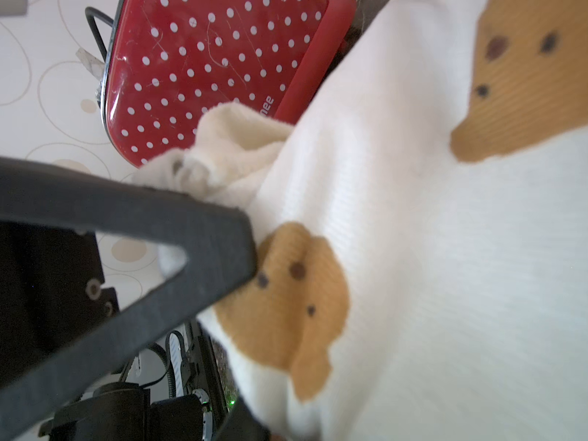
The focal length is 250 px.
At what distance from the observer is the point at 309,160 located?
58 millimetres

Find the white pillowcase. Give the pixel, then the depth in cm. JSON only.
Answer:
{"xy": [474, 267], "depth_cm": 5.5}

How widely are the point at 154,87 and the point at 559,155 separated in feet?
0.93

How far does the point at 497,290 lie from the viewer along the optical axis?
5.3cm

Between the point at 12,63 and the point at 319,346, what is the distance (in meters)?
0.46

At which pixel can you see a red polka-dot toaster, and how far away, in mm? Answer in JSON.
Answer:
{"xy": [207, 68], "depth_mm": 236}

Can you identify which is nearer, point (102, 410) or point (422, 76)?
point (422, 76)

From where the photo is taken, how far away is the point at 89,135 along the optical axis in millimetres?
360

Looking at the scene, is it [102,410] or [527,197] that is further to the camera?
[102,410]

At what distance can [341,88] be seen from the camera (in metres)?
0.07

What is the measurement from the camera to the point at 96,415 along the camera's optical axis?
0.23 metres

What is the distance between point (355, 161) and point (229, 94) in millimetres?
240

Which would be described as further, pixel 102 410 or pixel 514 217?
pixel 102 410

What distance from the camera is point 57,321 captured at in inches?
2.70

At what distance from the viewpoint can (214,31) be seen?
223 mm

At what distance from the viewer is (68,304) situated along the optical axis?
0.237 feet

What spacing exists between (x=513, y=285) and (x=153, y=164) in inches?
3.46

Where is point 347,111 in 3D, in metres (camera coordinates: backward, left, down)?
(-0.061, -0.013, -0.025)

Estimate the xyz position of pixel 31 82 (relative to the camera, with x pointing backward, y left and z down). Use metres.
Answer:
(-0.306, 0.333, -0.163)
